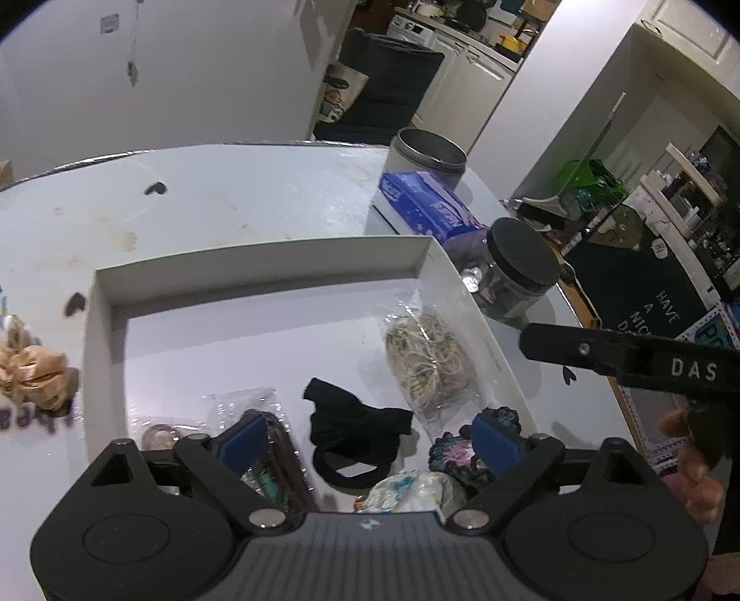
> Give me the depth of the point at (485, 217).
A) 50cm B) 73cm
A
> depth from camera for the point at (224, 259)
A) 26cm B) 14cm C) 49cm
A
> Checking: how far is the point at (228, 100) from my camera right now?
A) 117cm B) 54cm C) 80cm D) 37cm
C
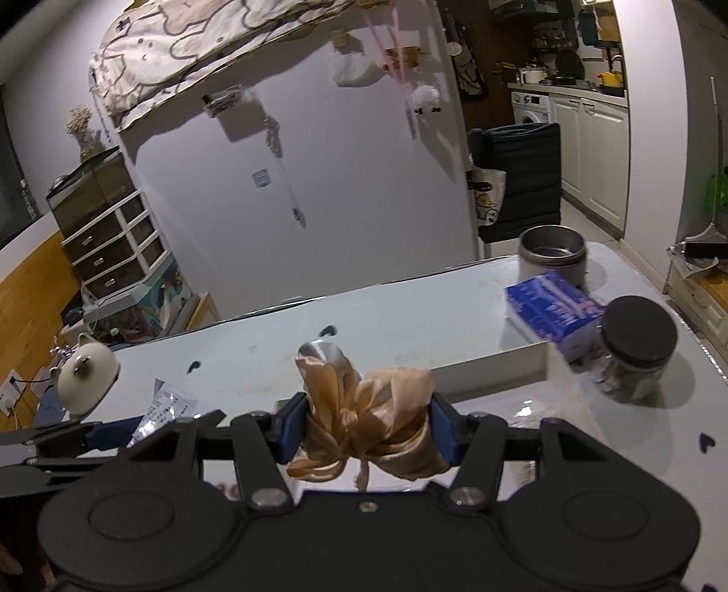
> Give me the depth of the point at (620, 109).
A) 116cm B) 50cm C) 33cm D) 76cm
A
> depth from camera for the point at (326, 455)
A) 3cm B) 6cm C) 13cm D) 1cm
C
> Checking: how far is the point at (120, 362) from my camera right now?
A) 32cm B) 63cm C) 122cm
B
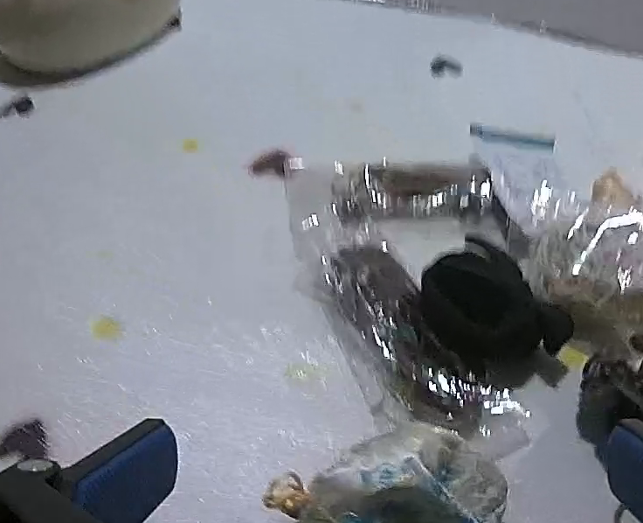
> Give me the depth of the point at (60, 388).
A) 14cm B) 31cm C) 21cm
B
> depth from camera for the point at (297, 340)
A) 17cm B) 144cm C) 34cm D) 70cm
C
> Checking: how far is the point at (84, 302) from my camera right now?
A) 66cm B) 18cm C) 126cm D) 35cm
D
